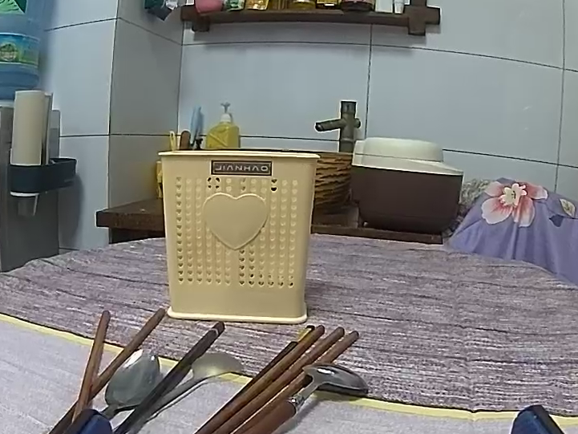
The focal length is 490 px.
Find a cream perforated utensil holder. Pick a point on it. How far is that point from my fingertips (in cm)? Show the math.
Where the fingertips would meet: pixel (315, 406), depth ~ 12.9 cm
Cream perforated utensil holder: pixel (236, 211), depth ~ 42.8 cm
Forward = object depth - fingertip depth = 42.8 - 12.9 = 29.9 cm
Right of the fingertips ~ -6.7 cm
Down from the fingertips ~ -8.8 cm
Distance = sqrt(forward**2 + right**2 + down**2) = sqrt(29.9**2 + (-6.7)**2 + (-8.8)**2) = 31.9 cm
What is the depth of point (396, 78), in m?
1.36
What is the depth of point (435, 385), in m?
0.35
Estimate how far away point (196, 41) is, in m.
1.42
